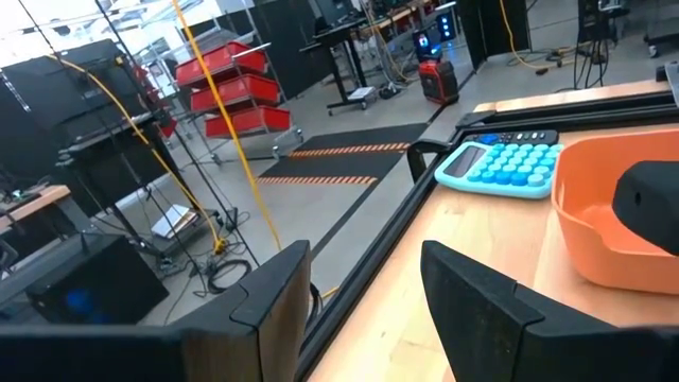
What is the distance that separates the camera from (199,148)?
14.552ft

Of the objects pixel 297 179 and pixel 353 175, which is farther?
pixel 297 179

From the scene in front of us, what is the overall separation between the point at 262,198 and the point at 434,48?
3.331 metres

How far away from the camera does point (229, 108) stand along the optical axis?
3689 mm

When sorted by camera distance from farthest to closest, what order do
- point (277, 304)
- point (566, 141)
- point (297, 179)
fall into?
point (297, 179), point (566, 141), point (277, 304)

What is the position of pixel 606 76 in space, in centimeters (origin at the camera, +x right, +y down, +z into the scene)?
(195.5, -87.0, 251.5)

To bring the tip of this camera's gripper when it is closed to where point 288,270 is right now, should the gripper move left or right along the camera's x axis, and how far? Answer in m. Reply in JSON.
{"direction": "left", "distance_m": 0.023}

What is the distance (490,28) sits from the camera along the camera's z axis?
3.437 m

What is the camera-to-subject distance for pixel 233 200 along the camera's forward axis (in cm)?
306.3

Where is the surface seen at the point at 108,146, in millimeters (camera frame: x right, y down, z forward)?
(-1522, -309, 2217)

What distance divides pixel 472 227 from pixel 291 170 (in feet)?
9.361

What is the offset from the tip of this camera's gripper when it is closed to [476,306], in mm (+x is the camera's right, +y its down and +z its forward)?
(19, 5, -36)

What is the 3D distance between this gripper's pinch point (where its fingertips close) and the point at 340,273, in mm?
1638

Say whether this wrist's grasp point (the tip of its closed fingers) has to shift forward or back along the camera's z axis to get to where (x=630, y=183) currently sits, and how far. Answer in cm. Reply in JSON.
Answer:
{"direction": "forward", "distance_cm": 4.1}

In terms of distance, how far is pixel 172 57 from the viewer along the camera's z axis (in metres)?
4.098

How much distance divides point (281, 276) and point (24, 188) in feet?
9.125

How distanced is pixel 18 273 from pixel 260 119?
2.262 metres

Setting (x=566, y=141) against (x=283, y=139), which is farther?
(x=283, y=139)

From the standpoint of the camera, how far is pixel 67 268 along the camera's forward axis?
1712 mm

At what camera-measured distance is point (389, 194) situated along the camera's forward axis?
2.180 meters

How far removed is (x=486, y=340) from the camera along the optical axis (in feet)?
0.231

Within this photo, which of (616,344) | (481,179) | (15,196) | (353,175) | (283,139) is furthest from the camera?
(283,139)

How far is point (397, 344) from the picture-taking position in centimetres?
31.6

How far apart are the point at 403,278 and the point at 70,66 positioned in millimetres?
2496

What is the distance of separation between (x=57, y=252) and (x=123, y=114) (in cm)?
88.9

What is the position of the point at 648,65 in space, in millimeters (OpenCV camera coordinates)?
(2176, -917, 2415)

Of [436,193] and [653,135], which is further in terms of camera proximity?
[436,193]
